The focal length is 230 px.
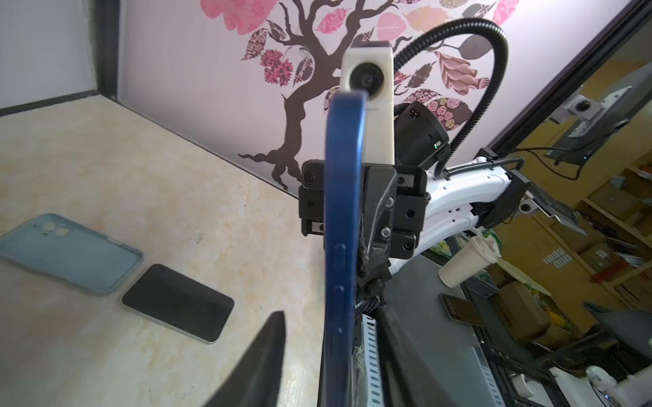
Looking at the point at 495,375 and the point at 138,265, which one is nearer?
the point at 138,265

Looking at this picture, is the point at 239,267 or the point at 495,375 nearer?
the point at 239,267

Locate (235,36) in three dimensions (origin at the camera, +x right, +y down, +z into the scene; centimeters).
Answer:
(-23.6, -37.7, 57.8)

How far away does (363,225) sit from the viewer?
0.127 meters

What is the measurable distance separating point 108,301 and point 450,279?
897 millimetres

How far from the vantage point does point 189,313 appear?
0.357 m

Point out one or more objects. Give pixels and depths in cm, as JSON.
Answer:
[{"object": "bare dark phone", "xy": [178, 303], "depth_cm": 35.8}, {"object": "empty pale blue case", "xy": [67, 252], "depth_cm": 33.4}]

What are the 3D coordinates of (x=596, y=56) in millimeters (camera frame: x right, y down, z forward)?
(616, -297, 522)

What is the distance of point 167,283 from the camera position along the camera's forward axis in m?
0.368

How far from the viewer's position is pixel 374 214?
0.134 meters

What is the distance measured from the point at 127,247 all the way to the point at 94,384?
0.591ft

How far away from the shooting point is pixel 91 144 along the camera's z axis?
0.484m

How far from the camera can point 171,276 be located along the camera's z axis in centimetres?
37.9

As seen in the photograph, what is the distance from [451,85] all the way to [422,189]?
21.99 inches

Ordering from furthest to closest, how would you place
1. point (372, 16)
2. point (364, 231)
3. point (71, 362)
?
point (372, 16) → point (71, 362) → point (364, 231)

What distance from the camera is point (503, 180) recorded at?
36.3 cm

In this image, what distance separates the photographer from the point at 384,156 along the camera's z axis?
0.181 metres

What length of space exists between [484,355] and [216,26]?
1.112 m
